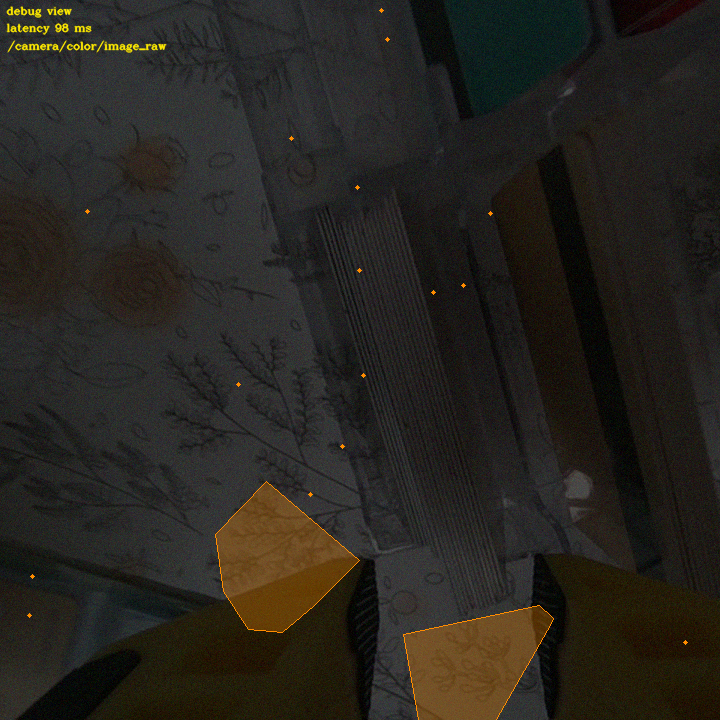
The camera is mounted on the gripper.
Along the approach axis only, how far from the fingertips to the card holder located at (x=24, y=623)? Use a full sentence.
Along where the gripper points, the separation between its tips and the card holder located at (x=24, y=623) is 74 mm.
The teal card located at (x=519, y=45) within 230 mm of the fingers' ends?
Yes
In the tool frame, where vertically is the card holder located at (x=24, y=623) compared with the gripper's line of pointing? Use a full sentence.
To bring the jaws onto the card holder located at (x=24, y=623) vertically in the wrist view, the gripper should travel 95 mm down.
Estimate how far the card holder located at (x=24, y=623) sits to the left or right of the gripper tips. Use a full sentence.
Measured sideways from the fingers, the position of the card holder located at (x=24, y=623) is 146 mm to the left.
